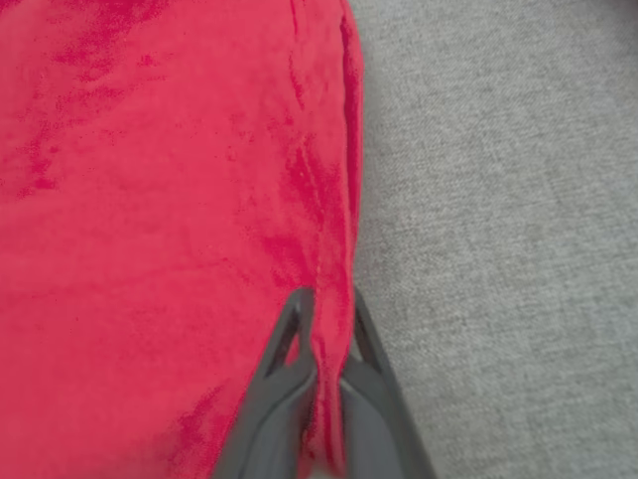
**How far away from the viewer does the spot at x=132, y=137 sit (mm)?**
142 millimetres.

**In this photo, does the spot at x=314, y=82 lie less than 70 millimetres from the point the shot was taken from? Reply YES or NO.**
NO.

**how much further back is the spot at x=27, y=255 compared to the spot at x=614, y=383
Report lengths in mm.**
28 millimetres.

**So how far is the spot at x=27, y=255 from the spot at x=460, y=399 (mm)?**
113 millimetres.

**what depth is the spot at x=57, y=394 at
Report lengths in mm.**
113 millimetres.

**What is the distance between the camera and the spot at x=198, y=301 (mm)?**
116 millimetres.

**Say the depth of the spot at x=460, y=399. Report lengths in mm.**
104 millimetres.

